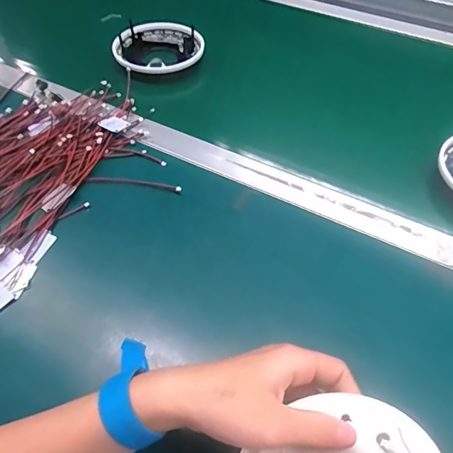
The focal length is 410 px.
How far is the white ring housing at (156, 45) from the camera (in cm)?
61.8
